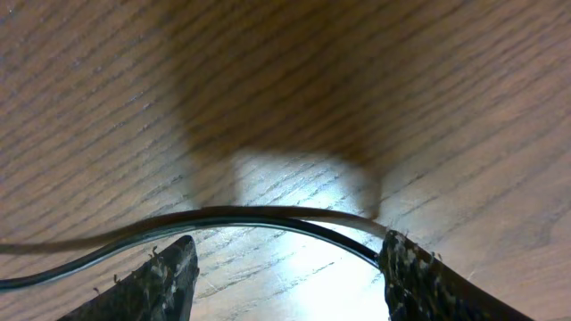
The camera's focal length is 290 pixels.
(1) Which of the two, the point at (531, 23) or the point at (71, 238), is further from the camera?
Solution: point at (71, 238)
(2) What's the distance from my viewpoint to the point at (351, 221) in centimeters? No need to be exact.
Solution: 11
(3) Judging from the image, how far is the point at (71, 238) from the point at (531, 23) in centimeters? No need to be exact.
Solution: 17
